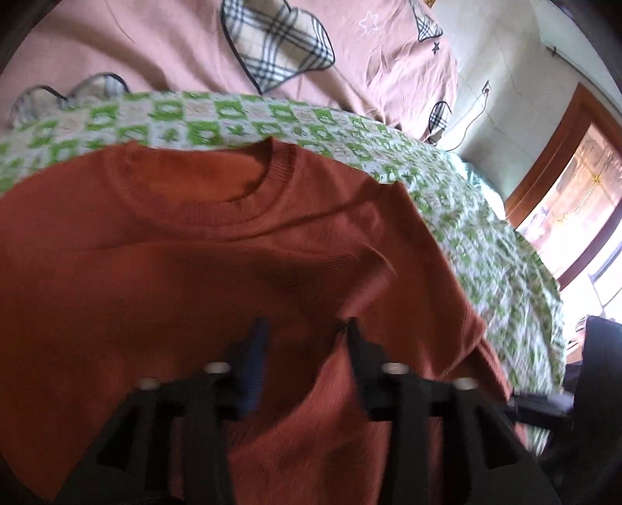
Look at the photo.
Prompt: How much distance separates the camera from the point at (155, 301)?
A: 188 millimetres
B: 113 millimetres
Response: B: 113 millimetres

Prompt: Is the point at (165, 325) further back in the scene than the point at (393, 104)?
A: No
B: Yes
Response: A: No

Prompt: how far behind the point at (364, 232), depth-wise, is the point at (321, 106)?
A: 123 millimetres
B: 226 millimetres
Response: A: 123 millimetres

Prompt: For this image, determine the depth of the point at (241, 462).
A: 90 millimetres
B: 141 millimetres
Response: A: 90 millimetres

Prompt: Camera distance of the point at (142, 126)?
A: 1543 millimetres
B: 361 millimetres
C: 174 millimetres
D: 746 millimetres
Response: C: 174 millimetres

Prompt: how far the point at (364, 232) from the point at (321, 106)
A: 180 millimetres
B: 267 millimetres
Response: B: 267 millimetres

